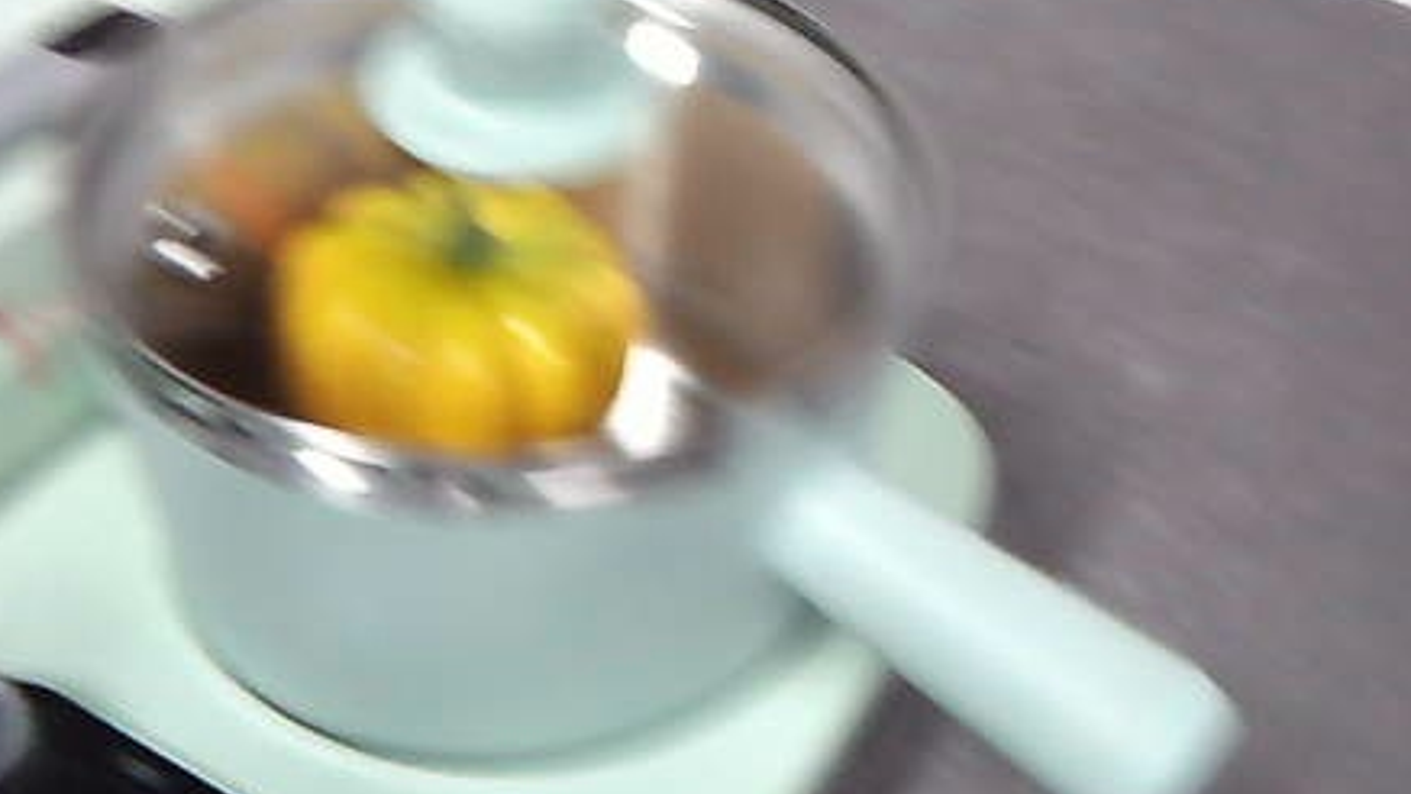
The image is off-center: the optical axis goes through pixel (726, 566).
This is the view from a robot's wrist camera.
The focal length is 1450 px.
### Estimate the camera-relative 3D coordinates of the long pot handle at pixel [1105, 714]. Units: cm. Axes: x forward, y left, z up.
(23.4, -6.1, -2.4)

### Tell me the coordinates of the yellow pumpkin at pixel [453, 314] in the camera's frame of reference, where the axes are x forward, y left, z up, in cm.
(30.0, 5.6, 5.2)

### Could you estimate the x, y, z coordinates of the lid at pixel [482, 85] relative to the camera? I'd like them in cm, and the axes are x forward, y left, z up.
(24.1, 4.0, 8.0)

